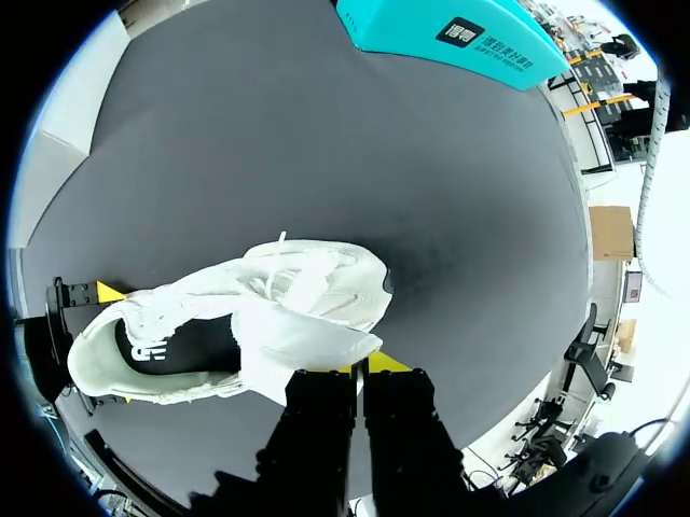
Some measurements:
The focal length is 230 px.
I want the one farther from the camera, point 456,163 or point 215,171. point 456,163
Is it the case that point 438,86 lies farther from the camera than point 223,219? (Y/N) Y.
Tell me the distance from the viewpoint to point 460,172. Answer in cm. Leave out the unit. 24.2
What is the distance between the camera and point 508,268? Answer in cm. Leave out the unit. 27.8
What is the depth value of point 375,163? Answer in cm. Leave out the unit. 21.1
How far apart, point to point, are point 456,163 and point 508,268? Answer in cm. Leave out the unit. 16.6
